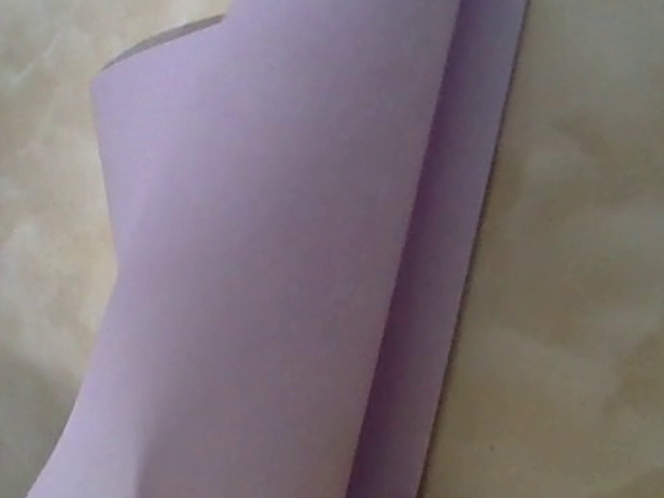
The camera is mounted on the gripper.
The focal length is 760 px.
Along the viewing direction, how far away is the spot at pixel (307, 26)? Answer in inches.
Approximately 3.0 inches.

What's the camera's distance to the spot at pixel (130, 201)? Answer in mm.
Approximately 123 millimetres.

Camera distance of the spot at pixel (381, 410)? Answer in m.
Approximately 0.092 metres.

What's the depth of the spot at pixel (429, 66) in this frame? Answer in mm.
Approximately 75 millimetres.

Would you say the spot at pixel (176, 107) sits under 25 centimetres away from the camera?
Yes.

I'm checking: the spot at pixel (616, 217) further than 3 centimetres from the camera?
Yes.

